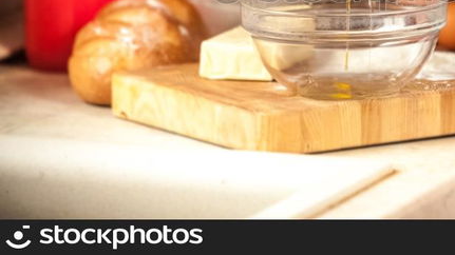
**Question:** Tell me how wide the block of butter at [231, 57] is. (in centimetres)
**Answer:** I'd say 7 cm.

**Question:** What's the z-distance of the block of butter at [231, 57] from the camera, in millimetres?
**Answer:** It's roughly 1560 mm from the lens.

